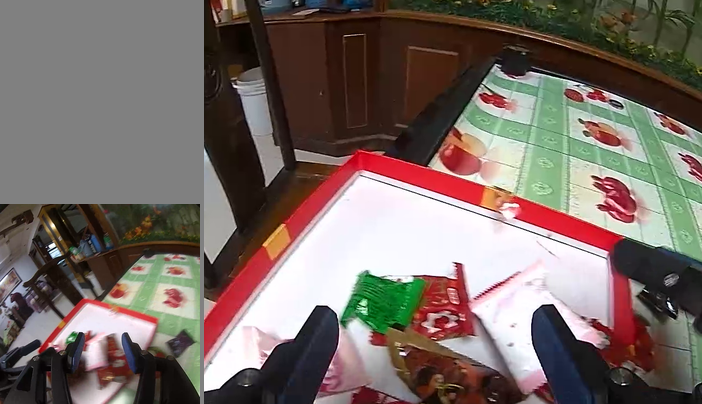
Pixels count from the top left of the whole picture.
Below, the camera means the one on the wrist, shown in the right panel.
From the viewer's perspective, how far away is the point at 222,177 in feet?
1.603

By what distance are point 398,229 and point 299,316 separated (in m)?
0.110

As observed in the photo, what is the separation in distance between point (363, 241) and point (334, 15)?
1360mm

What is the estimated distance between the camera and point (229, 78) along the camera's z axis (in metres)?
0.478

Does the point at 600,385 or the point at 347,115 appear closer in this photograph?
the point at 600,385

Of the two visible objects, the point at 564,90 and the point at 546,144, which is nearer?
the point at 546,144

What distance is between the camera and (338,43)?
128.3 cm

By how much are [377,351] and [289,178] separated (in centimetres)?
62.6

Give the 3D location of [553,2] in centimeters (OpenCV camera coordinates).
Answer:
(42.9, -84.4, 116.8)

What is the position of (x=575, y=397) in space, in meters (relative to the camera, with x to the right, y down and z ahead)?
(0.033, 0.051, 0.072)

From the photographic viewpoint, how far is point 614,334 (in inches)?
8.09

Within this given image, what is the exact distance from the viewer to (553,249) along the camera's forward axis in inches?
11.17

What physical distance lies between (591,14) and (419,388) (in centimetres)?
148.5

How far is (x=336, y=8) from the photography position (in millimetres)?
1261

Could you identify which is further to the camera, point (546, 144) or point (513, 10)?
point (513, 10)

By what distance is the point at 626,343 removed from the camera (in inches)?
7.49

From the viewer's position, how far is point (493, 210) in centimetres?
29.6
